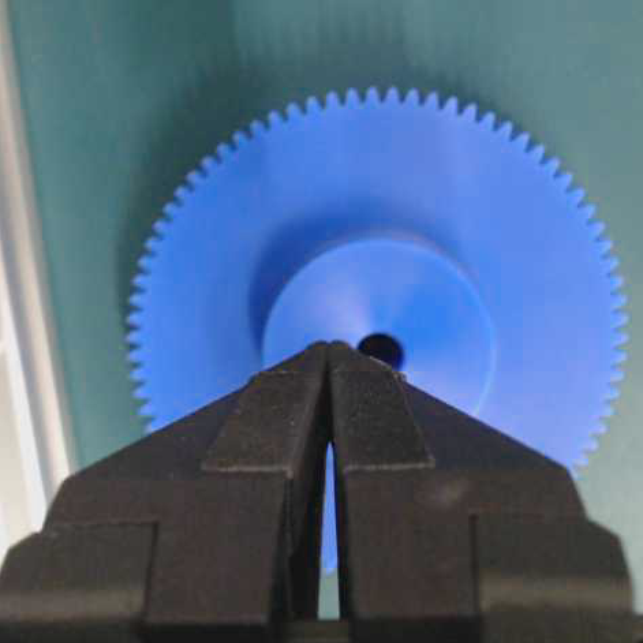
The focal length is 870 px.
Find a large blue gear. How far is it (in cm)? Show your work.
Pixel: (479, 205)
Edges: (146, 247), (619, 291)
Apparent size = √((619 - 146)² + (291 - 247)²) = 475 px
Physical size ≈ 12.3 cm
Distance from the camera = focal length · physical size / apparent size = 870 · 12.3 / 475 = 22.5 cm
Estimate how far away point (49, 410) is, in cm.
22.9
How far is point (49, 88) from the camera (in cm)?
22.4
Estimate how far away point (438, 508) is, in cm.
9.0
